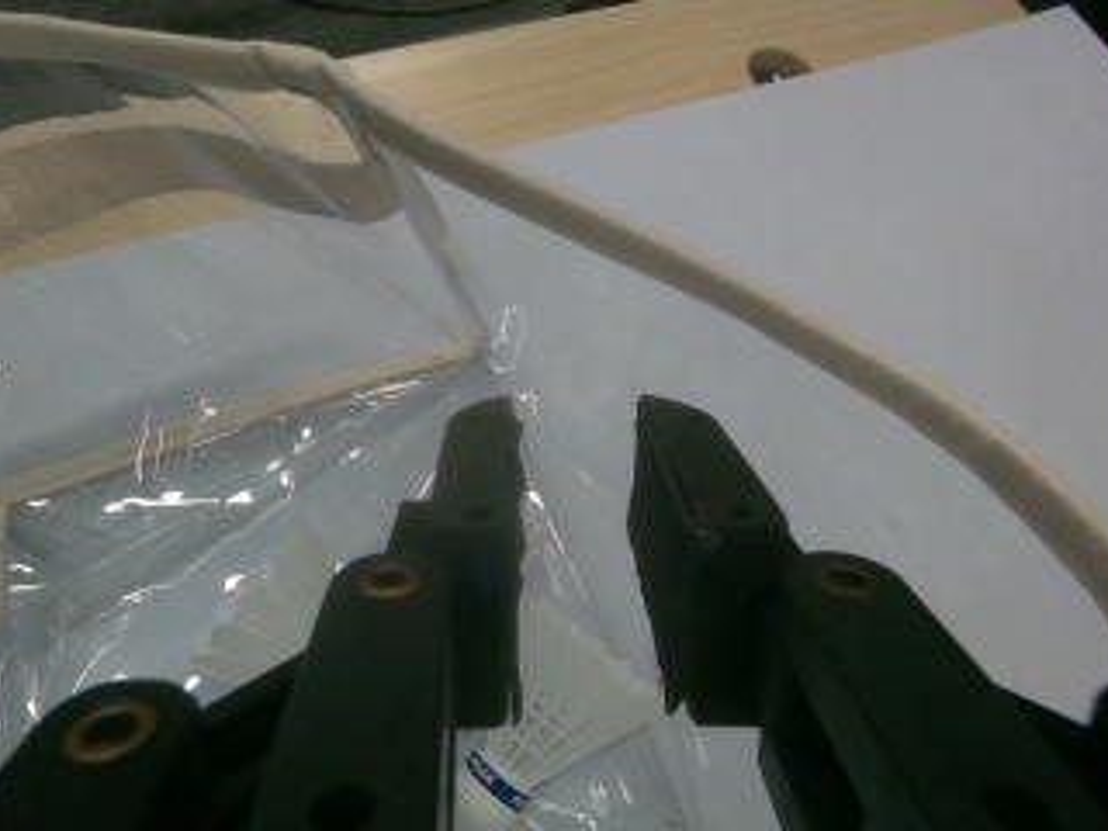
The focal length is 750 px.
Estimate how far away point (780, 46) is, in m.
0.503
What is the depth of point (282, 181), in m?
0.194
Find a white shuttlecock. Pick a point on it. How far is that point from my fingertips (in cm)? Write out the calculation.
Where the fingertips would meet: pixel (567, 465), depth ≈ 11.4 cm
White shuttlecock: pixel (261, 635), depth ≈ 28.4 cm
Forward = object depth - fingertip depth = 28.4 - 11.4 = 17.0 cm
Right of the fingertips ≈ -10.1 cm
Down from the fingertips ≈ 7.6 cm
Distance = √(forward² + right² + down²) = √(17.0² + (-10.1)² + 7.6²) = 21.2 cm
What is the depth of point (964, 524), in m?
0.359
